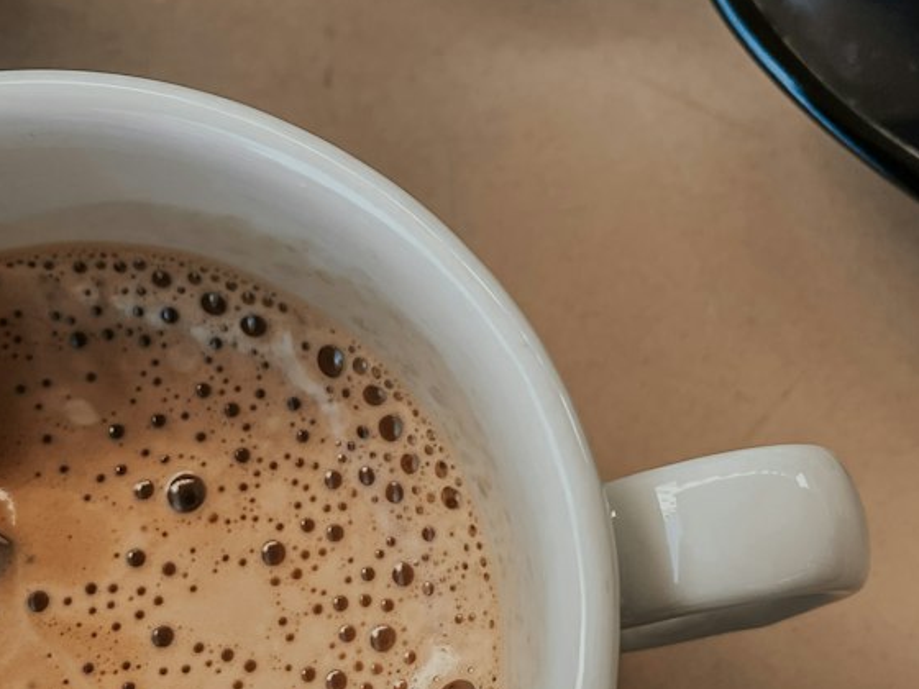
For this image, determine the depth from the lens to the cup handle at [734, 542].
23.0 centimetres
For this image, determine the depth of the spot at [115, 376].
26.2 centimetres
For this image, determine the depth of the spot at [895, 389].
29.1 centimetres
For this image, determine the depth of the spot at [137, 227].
25.4 centimetres
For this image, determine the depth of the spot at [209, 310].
26.0 centimetres
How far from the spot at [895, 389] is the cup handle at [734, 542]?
6.7 centimetres
